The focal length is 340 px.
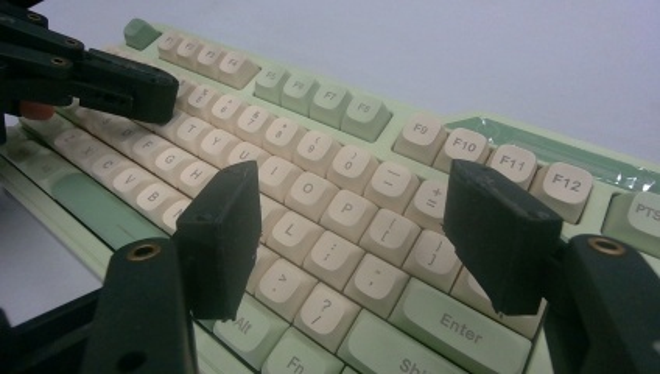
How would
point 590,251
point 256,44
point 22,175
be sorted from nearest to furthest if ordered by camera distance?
point 590,251 → point 22,175 → point 256,44

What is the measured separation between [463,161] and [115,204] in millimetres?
151

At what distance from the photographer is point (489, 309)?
10.9 centimetres

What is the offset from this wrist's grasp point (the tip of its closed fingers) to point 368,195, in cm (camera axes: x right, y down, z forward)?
(0.7, -0.3, 2.6)

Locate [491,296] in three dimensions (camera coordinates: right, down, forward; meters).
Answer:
(0.037, 0.025, 0.078)

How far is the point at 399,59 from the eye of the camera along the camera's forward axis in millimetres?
234

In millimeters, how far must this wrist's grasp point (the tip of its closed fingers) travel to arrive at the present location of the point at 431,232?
33

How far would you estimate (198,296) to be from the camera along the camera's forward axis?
70mm

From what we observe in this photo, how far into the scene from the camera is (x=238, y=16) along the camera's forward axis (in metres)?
0.297

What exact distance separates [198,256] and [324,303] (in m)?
0.060

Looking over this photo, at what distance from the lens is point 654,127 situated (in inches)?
6.93

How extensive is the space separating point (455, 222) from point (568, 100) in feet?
0.518

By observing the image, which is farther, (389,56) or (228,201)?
(389,56)

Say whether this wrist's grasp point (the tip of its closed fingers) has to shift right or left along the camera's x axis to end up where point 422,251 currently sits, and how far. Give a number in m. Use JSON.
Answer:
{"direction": "right", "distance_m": 0.024}

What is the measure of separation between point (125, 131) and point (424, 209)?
15.9cm

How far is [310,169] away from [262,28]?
0.605 feet

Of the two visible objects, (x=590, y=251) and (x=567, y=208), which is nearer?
(x=590, y=251)

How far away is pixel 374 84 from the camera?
223 millimetres

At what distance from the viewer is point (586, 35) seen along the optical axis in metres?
0.224

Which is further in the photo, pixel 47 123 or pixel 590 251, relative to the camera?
pixel 47 123

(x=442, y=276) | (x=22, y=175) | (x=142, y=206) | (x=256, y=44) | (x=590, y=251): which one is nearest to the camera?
(x=590, y=251)

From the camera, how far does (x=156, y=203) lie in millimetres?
151

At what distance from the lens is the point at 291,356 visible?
109 mm

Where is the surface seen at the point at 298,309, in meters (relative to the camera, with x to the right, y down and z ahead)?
(-0.011, 0.043, 0.118)

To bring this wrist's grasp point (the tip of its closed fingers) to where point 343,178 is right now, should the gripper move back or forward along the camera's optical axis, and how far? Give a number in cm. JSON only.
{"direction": "forward", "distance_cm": 3.0}

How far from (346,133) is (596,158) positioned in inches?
4.05

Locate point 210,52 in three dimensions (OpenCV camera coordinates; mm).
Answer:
(-70, -79, 199)
